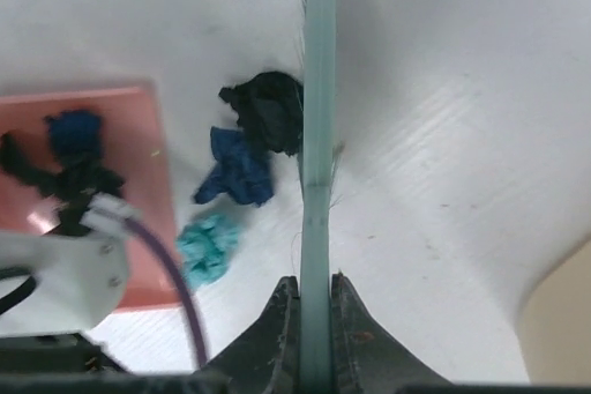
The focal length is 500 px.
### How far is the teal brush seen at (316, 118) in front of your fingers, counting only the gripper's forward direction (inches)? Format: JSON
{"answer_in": 0.7}

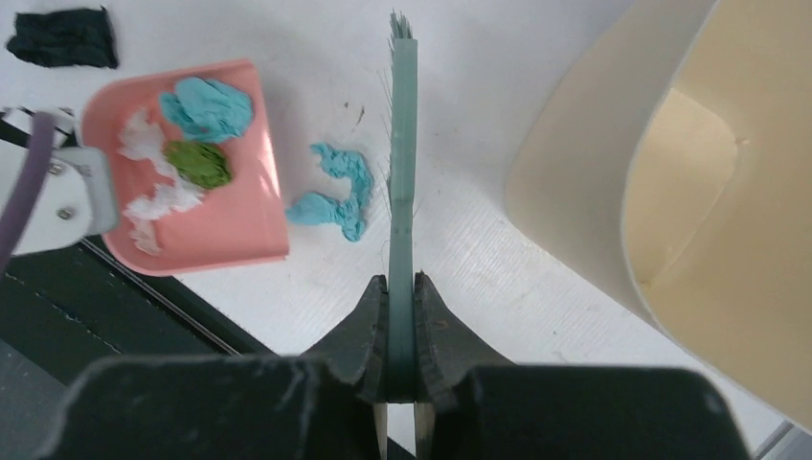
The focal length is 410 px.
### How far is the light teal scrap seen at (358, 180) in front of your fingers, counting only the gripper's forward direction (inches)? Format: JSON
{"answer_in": 7.7}

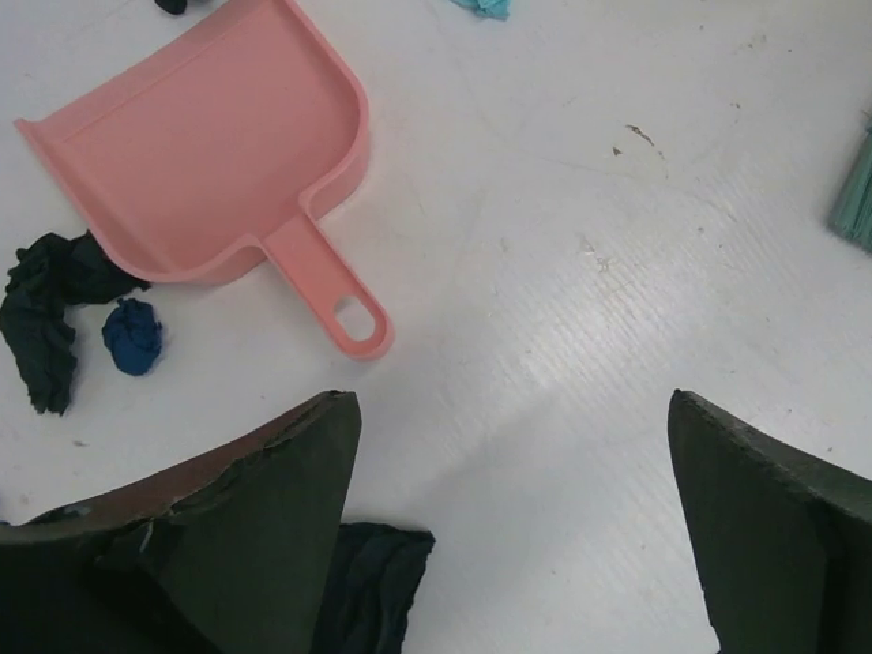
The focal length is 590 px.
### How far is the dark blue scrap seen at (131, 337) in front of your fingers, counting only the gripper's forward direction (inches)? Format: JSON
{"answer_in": 3.7}

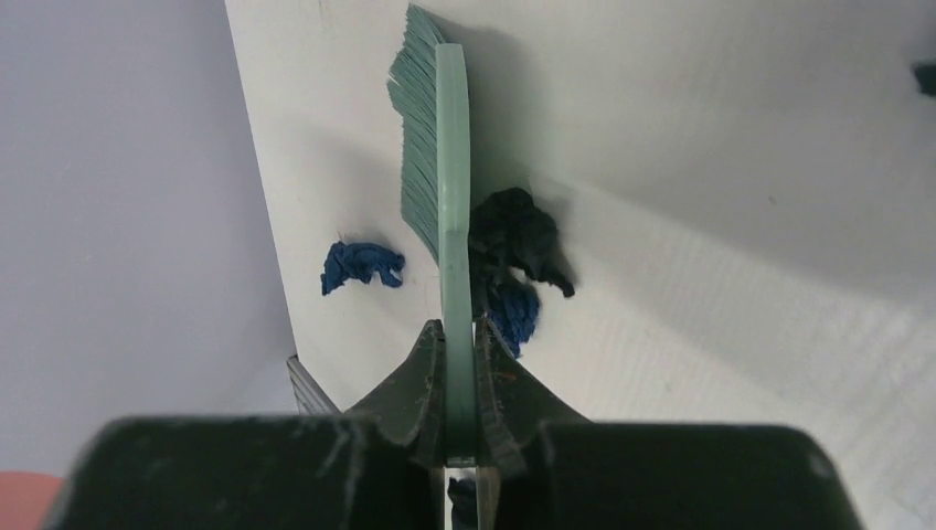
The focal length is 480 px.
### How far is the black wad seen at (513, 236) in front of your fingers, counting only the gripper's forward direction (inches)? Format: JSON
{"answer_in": 2.3}

